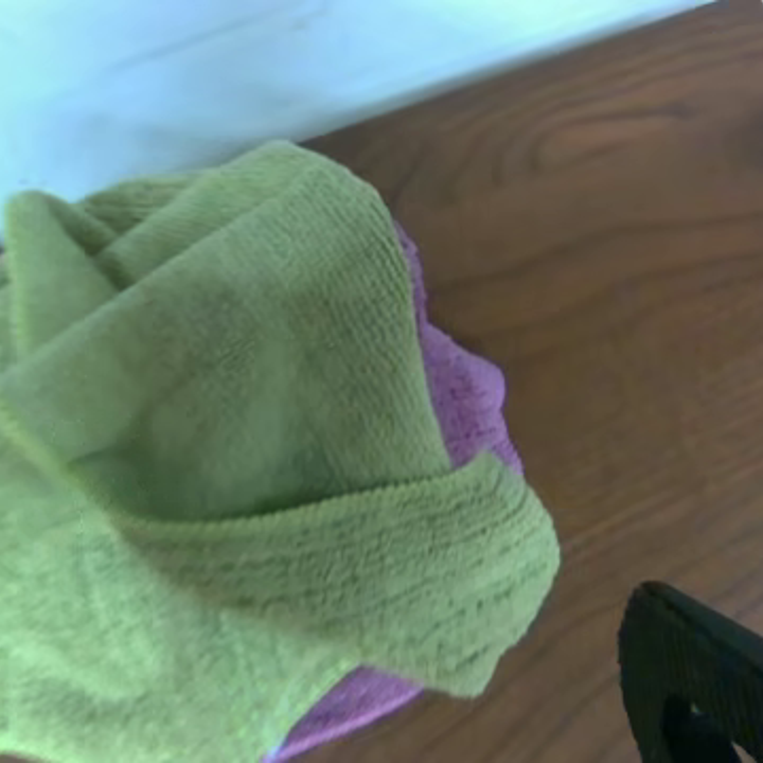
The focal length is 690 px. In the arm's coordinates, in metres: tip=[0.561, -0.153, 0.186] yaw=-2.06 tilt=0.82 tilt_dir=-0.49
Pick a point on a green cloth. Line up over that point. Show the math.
Green cloth: pixel (215, 537)
Where the gripper would land: (282, 644)
Gap right in the picture ~ -0.014 m
Gap up in the picture ~ 0.021 m
Picture right, in the arm's axes = (cos(yaw), sin(yaw)) = (cos(-2.06), sin(-2.06)) = (-0.470, -0.883)
Picture up, in the arm's axes = (-sin(yaw), cos(yaw)) = (0.883, -0.470)
Move = gap right * picture right + gap up * picture up = -0.014 * (-0.470, -0.883) + 0.021 * (0.883, -0.470) = (0.025, 0.002) m
Target = tip + move = (0.561, -0.153) + (0.025, 0.002) = (0.586, -0.151) m
Distance to move = sqrt(0.025**2 + 0.002**2) = 0.025 m
Lined up before the move (within 0.02 m)? 0.025 >= 0.02, so no
